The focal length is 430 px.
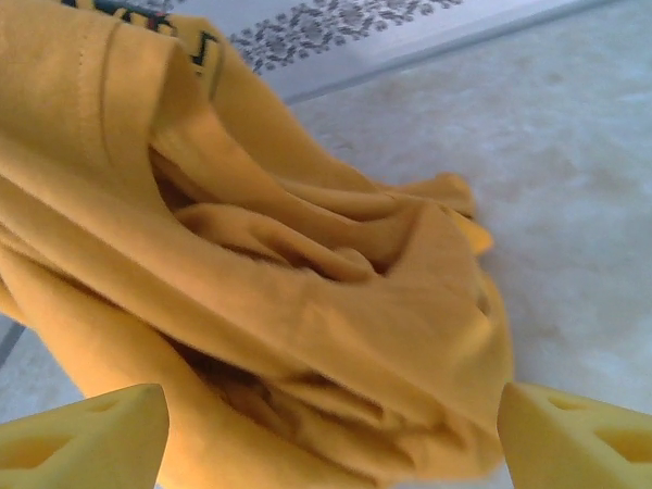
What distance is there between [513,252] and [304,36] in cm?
41.5

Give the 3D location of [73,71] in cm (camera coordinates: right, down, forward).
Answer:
(-8.1, -5.6, 13.7)

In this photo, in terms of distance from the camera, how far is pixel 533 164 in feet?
1.199

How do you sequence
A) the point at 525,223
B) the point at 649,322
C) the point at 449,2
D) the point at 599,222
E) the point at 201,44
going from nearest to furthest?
the point at 201,44 < the point at 649,322 < the point at 599,222 < the point at 525,223 < the point at 449,2

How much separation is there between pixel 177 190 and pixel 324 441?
13.2cm

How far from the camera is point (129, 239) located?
0.470ft

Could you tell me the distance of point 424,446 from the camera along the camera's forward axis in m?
0.211

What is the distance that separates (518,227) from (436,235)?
5.33 inches

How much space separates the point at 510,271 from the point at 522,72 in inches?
9.13

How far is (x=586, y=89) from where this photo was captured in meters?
0.381

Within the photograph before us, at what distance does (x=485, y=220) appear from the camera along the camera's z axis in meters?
0.359

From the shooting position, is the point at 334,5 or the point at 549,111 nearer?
the point at 549,111

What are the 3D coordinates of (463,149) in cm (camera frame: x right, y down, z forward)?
(13.4, -9.3, 41.4)

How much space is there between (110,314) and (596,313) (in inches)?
11.28

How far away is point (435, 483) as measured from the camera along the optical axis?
0.888ft

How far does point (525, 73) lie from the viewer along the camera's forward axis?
42.8 cm

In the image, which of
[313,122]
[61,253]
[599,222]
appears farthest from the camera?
[313,122]

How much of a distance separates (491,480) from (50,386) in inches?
20.83

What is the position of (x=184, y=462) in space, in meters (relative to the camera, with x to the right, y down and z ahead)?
(-0.056, 0.086, 0.168)

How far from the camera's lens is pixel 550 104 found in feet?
1.283

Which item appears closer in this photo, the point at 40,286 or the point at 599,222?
the point at 40,286

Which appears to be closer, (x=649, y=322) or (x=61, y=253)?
(x=61, y=253)

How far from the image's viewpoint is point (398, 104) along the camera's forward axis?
19.73 inches
